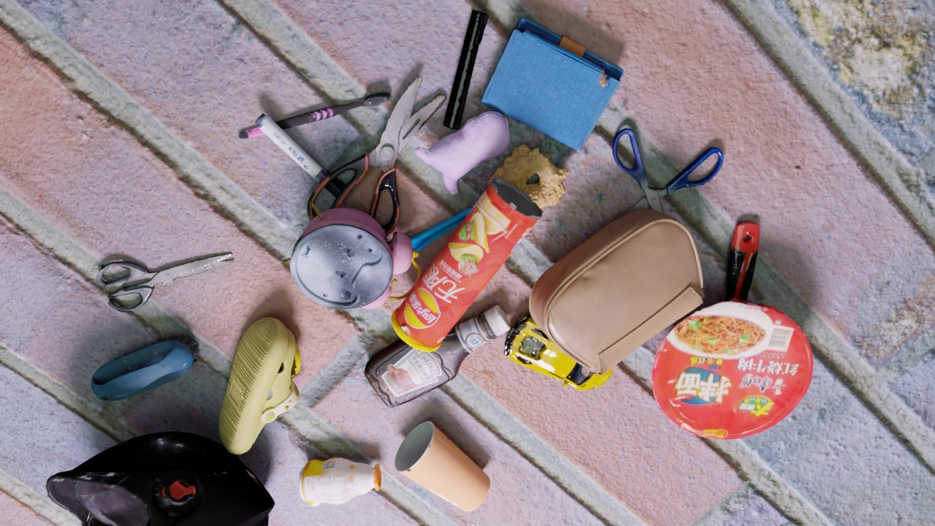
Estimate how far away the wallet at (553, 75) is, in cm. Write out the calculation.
Opposite edges: (499, 58), (603, 111)
Physical size across the view ~ 13.2 cm
Apparent size = sqrt((603 - 499)**2 + (111 - 58)**2) = 117 px
Focal length ~ 670 px
Depth = focal length * physical size / apparent size = 670 * 13.2 / 117 = 75.6 cm
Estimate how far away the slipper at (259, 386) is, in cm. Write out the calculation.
Opposite edges: (275, 317), (242, 454)
Physical size across the view ~ 18.4 cm
Apparent size = sqrt((275 - 242)**2 + (454 - 317)**2) = 141 px
Depth = focal length * physical size / apparent size = 670 * 18.4 / 141 = 87.4 cm
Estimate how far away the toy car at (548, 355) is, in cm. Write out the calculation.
Opposite edges: (511, 328), (600, 386)
Physical size across the view ~ 13.9 cm
Apparent size = sqrt((600 - 511)**2 + (386 - 328)**2) = 106 px
Depth = focal length * physical size / apparent size = 670 * 13.9 / 106 = 87.9 cm
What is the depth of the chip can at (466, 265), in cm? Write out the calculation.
Opposite edges: (520, 190), (405, 343)
Physical size across the view ~ 22.3 cm
Apparent size = sqrt((520 - 405)**2 + (343 - 190)**2) = 191 px
Depth = focal length * physical size / apparent size = 670 * 22.3 / 191 = 78.2 cm
